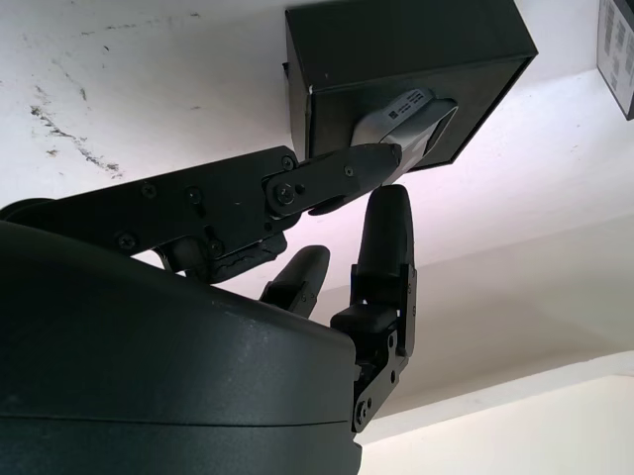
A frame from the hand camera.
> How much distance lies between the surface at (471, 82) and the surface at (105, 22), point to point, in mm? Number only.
132
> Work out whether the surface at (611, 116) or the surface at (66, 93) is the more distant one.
surface at (611, 116)
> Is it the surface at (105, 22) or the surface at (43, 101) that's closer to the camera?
surface at (105, 22)
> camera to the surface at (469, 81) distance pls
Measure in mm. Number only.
143
